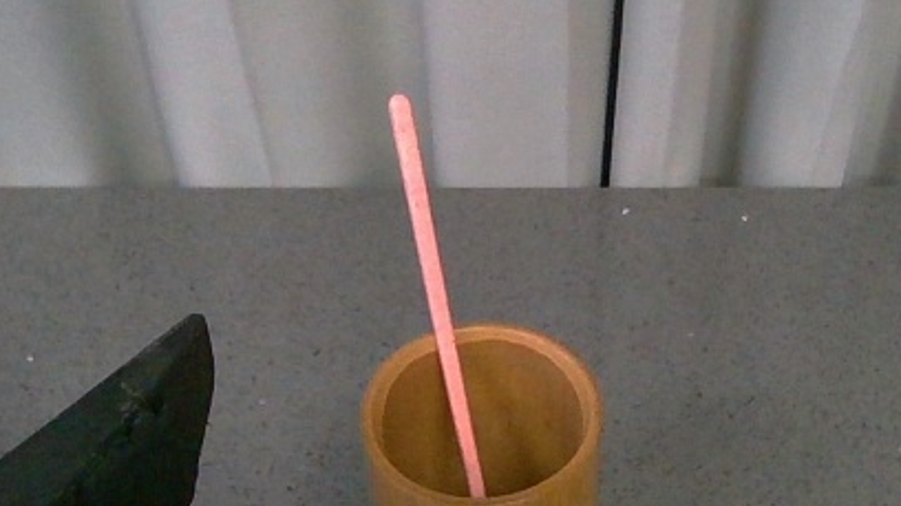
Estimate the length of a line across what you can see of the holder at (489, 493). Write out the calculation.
True size ≈ 7.1 cm
Edges: (374, 493), (595, 493)
Apparent size = 595 - 374 = 221 px
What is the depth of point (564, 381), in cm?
30.7
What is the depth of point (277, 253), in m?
0.577
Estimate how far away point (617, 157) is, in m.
0.648
